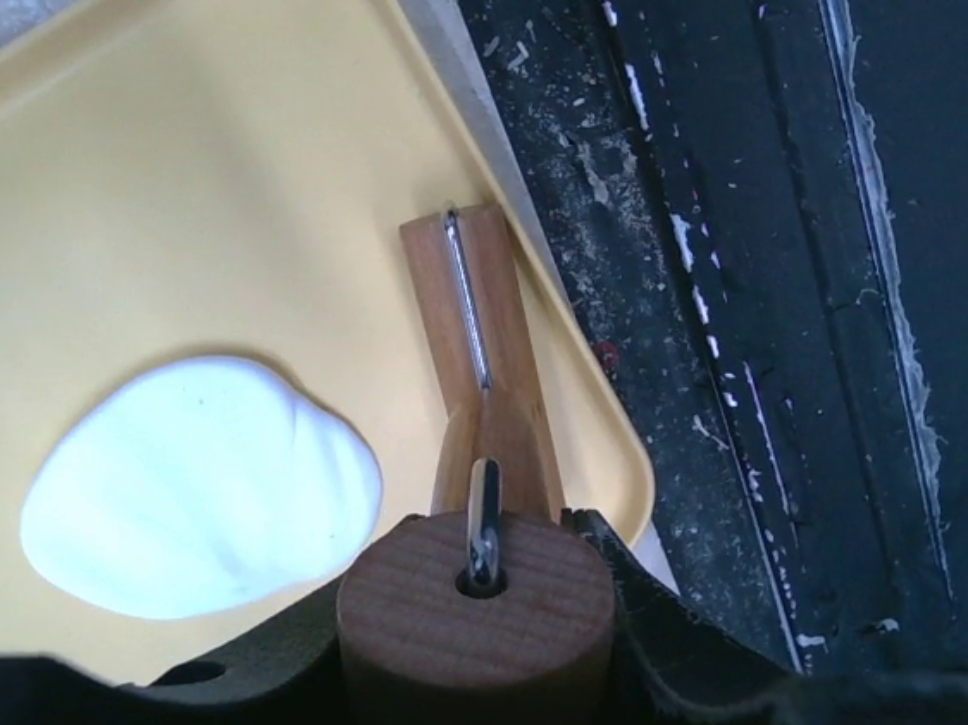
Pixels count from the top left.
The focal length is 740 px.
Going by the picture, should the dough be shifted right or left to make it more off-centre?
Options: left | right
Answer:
left
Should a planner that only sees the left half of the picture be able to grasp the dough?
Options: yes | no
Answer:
yes
